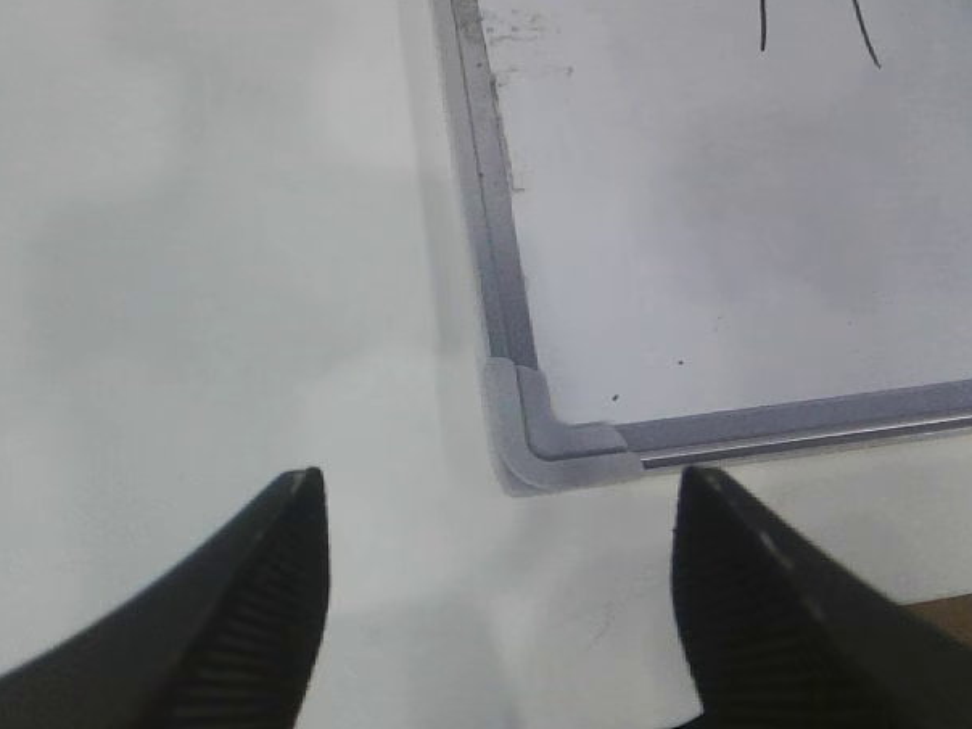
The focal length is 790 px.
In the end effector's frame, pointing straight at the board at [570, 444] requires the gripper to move down.
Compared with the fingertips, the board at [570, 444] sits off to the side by 0.026 meters right.
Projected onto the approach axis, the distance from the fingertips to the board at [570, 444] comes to 0.137 meters.
